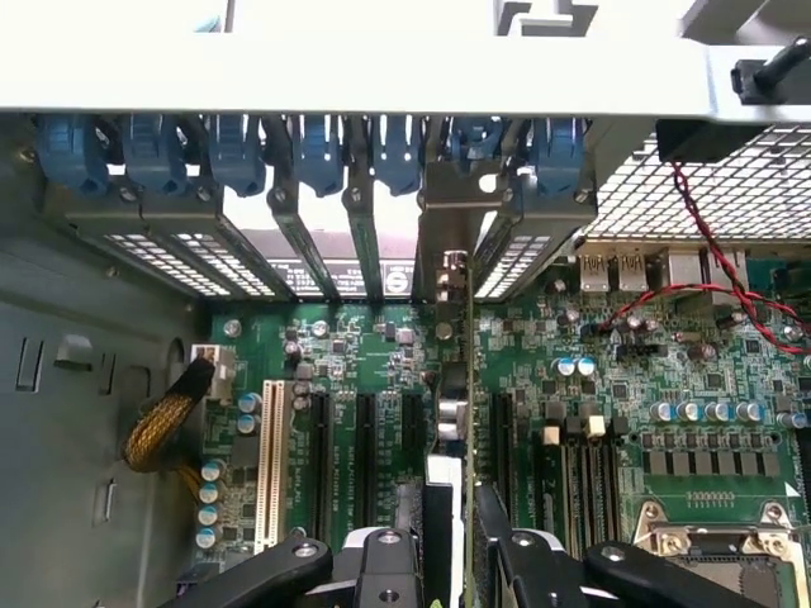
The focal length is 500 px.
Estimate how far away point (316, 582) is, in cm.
9.5
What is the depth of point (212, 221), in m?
0.135
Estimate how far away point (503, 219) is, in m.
0.139
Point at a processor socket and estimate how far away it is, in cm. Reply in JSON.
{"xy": [710, 557], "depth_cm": 21.8}
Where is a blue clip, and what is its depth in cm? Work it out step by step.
Position in the image: (317, 153)
Edges: (295, 157), (341, 153)
Span in pixels = sqrt((341 - 295)**2 + (157 - 153)**2) = 46 px
Actual span ~ 1.1 cm
Distance = focal length * actual span / span in pixels = 500 * 1.1 / 46 = 12.0 cm
